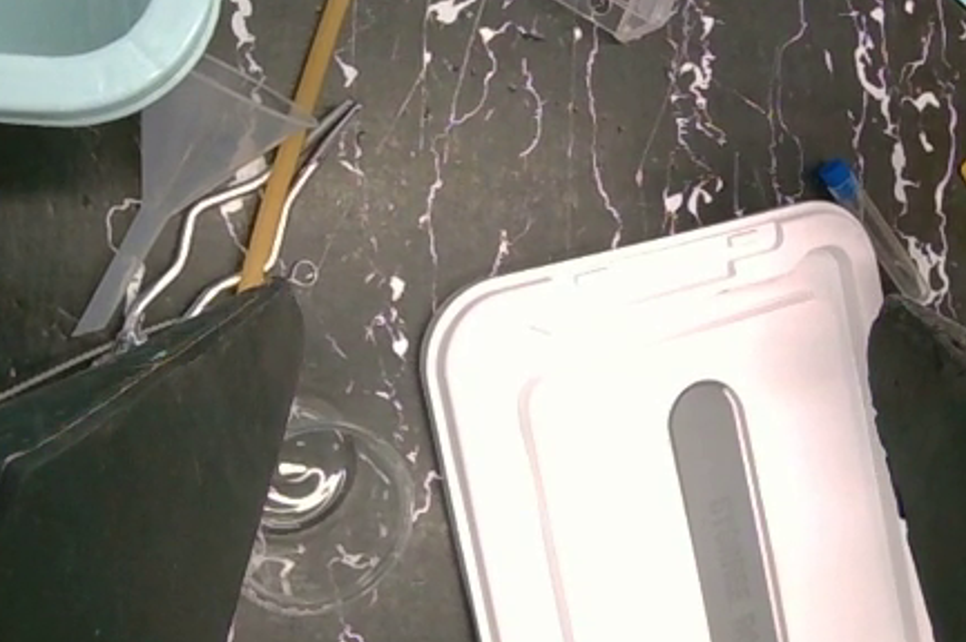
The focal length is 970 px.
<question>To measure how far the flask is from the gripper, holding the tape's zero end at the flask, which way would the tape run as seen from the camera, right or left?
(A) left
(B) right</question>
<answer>B</answer>
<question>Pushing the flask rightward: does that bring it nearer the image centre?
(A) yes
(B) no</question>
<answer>A</answer>
